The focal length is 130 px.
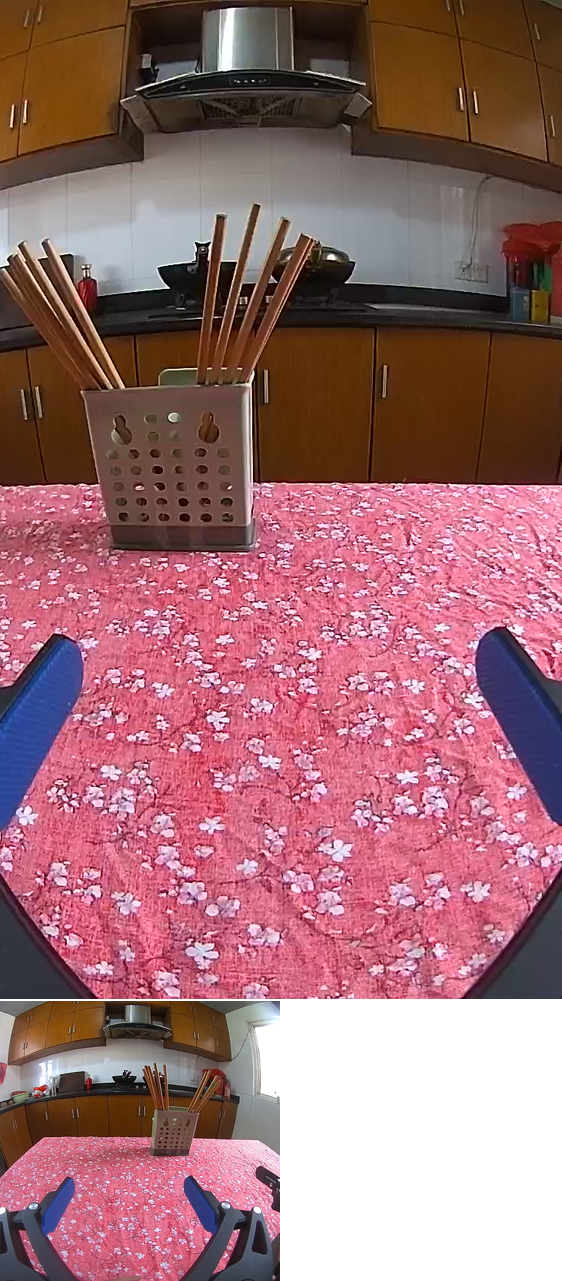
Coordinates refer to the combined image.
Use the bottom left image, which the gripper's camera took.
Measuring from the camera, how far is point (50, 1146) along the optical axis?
41.6 centimetres

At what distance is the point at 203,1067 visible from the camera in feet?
6.213

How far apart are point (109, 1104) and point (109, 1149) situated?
3.587 feet

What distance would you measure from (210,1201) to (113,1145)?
41.0cm

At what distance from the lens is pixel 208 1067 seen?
1.905 meters

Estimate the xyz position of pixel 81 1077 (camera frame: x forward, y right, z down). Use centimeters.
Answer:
(166.8, -84.5, -94.6)

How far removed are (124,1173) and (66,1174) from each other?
149 millimetres

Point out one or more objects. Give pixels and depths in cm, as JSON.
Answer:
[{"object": "red flowered cloth", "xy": [121, 1194], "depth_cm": 25.5}, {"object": "table run brown kitchen cabinets", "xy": [87, 1117], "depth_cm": 142.2}, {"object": "beige perforated utensil holder", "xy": [174, 1133], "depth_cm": 38.4}]

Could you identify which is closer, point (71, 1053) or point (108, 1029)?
point (108, 1029)

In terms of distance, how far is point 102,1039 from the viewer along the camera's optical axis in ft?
4.300

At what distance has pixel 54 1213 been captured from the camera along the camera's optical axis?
6.5cm

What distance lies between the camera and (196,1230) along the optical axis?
0.177 meters

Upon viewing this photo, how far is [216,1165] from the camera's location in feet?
1.189

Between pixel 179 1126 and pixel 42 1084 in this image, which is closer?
pixel 179 1126

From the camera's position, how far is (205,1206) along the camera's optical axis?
0.074m

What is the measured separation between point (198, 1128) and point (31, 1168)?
1.826 metres

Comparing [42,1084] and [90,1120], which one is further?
[42,1084]

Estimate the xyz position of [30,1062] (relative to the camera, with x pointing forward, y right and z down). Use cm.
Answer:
(138.5, -187.3, -140.4)
